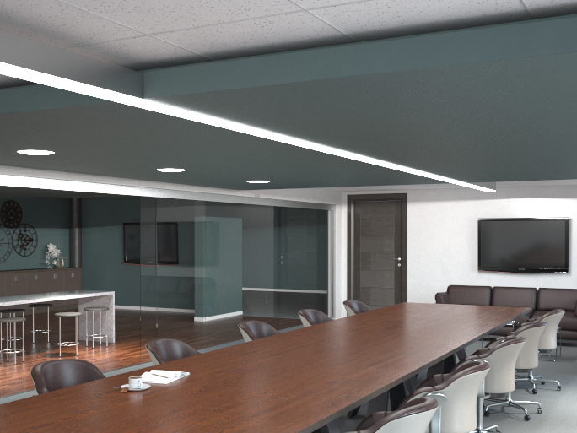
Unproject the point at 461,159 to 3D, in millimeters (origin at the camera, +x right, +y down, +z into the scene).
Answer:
(1311, -427, 5755)

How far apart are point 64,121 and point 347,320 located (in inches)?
140

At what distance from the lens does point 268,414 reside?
10.2 ft

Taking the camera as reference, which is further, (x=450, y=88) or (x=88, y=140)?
(x=88, y=140)

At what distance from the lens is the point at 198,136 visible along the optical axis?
4346 millimetres

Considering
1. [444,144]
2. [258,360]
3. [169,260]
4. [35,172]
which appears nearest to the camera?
[258,360]

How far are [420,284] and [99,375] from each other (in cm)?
854

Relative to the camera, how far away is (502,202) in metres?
11.5

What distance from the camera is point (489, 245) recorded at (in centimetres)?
1147

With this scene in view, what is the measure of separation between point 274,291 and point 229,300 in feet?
4.13

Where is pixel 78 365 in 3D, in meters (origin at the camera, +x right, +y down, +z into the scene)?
(-1.18, 0.84, 4.15)

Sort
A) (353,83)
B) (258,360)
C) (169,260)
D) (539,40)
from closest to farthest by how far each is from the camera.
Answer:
1. (539,40)
2. (353,83)
3. (258,360)
4. (169,260)

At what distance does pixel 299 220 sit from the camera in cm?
1138

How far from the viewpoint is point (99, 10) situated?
2461 millimetres

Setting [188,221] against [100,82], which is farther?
[188,221]

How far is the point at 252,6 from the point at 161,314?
6.19m

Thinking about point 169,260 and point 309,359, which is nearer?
point 309,359

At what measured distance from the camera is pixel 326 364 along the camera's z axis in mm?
4343

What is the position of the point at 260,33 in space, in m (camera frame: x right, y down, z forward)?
(-0.10, -0.66, 2.75)

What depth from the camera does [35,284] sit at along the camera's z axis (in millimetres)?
13779

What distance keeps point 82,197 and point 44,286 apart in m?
2.11

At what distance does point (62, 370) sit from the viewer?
410 cm

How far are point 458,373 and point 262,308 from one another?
21.4ft
